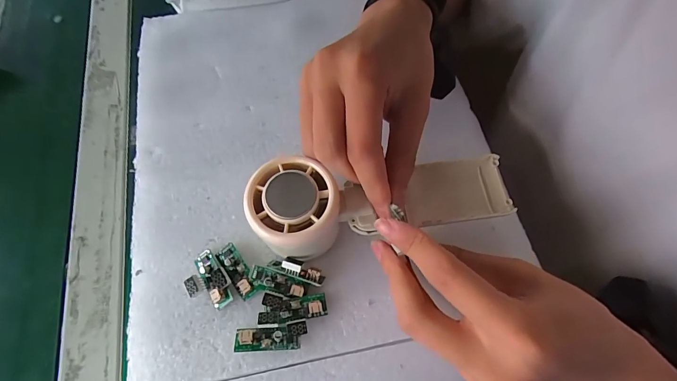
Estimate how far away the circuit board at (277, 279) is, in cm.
23.4
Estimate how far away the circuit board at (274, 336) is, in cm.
22.2
